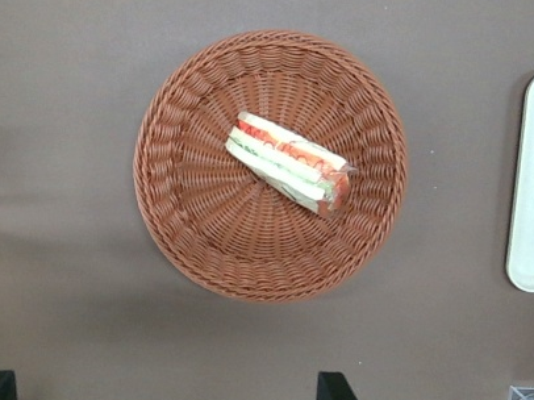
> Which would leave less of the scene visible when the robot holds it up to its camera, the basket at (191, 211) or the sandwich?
the basket
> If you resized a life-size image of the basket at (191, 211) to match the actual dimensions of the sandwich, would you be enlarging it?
no
